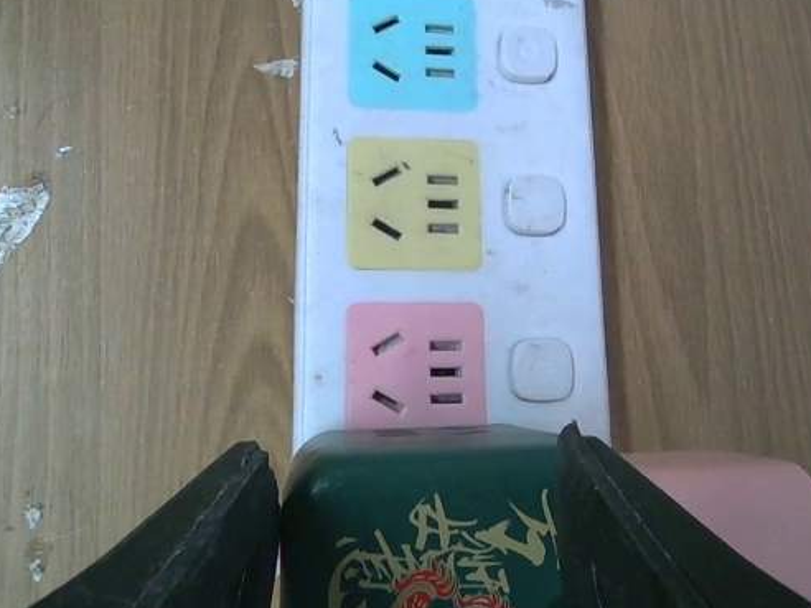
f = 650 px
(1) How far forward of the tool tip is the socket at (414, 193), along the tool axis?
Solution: Close to 8.1 centimeters.
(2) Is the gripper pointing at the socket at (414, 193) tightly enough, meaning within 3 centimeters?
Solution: Yes.
